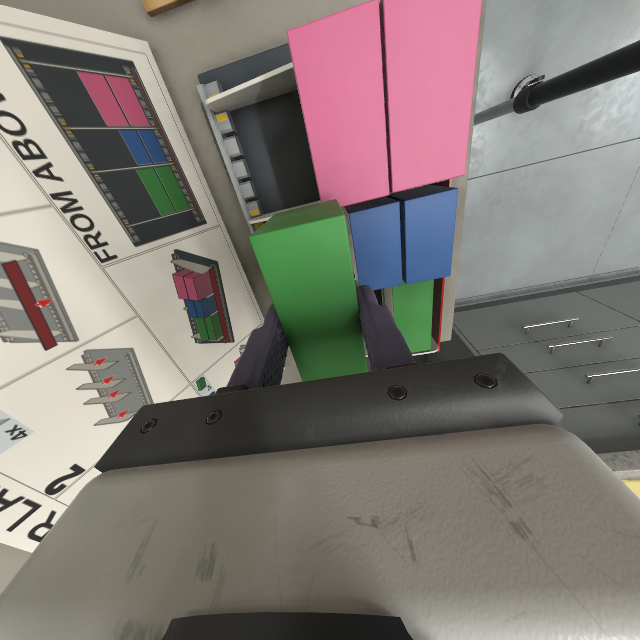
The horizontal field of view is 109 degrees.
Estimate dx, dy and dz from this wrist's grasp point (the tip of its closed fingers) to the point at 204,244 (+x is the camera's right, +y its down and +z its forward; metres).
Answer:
(-0.140, -0.082, 0.121)

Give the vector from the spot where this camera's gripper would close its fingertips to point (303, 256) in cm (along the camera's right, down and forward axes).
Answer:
(-0.9, -2.2, -4.4)

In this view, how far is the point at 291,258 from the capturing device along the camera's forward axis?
0.109 meters

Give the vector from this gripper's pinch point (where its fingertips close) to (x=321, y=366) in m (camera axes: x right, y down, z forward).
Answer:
(0.000, 0.039, -0.004)

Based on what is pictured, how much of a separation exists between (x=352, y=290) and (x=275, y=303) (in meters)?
0.042

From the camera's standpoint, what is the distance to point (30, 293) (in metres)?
0.169

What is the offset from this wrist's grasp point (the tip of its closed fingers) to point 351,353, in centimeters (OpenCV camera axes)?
(1.8, 3.0, -1.1)

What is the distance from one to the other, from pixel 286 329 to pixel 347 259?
0.053 meters

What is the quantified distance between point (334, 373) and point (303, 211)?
104 mm

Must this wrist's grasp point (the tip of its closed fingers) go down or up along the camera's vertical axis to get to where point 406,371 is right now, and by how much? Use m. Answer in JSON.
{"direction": "down", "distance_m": 0.023}

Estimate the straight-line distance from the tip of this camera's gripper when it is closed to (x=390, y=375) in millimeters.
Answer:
95

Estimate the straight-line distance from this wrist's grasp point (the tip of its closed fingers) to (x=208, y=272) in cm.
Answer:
19.7

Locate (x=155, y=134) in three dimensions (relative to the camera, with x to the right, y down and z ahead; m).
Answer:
(-0.160, -0.180, 0.221)

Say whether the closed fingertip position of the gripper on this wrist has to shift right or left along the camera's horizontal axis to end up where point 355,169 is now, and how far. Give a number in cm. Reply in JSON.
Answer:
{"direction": "right", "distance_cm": 2.3}

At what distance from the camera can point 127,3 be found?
200 mm

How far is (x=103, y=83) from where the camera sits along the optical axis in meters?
0.188

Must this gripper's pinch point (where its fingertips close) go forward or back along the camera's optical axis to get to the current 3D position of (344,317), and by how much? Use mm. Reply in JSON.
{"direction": "back", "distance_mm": 25}

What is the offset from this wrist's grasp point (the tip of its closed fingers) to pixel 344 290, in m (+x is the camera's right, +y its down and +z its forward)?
(0.011, -0.007, -0.034)

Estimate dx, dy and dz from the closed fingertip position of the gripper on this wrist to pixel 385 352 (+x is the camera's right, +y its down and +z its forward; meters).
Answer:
(0.024, 0.021, -0.065)

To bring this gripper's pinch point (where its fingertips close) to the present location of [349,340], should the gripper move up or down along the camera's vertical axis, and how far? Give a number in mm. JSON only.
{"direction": "down", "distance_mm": 21}
